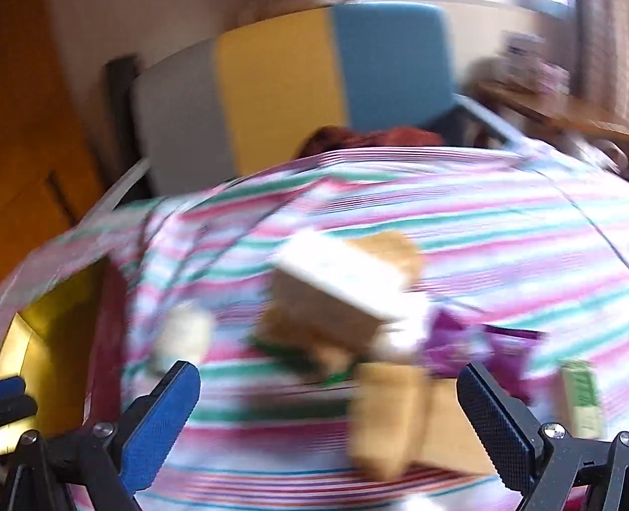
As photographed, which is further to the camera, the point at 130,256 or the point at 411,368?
the point at 130,256

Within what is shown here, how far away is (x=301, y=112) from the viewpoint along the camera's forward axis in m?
0.896

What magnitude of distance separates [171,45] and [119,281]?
45.23 inches

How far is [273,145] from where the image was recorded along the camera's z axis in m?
0.957

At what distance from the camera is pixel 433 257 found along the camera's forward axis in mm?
334

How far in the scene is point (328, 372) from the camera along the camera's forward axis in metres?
0.249

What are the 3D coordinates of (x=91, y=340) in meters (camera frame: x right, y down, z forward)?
(-0.308, 0.110, 0.330)

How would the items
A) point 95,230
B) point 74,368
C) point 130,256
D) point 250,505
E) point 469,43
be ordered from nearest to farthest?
point 250,505, point 74,368, point 130,256, point 95,230, point 469,43

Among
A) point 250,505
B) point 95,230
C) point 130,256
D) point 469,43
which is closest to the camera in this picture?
point 250,505

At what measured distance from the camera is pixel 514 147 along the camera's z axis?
1.791 feet

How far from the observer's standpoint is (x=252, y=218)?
45.6 centimetres

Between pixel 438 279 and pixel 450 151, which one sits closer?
pixel 438 279

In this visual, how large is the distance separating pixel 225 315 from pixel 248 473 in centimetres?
17.1

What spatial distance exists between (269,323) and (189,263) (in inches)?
7.32

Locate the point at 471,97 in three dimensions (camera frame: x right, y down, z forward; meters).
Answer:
(0.654, -0.685, 1.071)

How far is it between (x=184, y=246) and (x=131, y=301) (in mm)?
124

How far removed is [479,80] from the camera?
102.5cm

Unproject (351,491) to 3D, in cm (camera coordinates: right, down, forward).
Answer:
(2.4, 16.3, 16.7)

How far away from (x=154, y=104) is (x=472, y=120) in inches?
41.99

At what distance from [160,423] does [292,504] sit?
0.156 meters

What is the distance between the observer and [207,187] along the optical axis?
1.056 m

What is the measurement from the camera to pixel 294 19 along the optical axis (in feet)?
2.525

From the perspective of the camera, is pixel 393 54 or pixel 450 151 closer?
pixel 450 151
